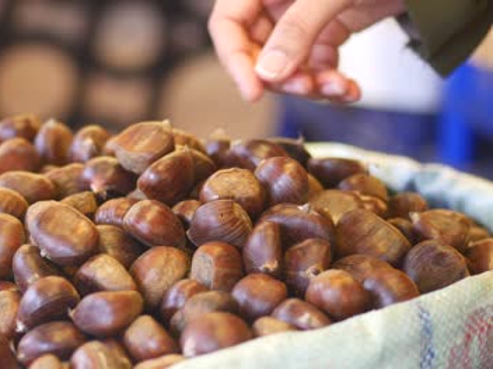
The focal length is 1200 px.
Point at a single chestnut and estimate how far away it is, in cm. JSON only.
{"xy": [107, 312], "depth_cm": 46.0}
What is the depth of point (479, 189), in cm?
60.5
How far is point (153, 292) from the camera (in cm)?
48.7
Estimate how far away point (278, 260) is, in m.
0.49
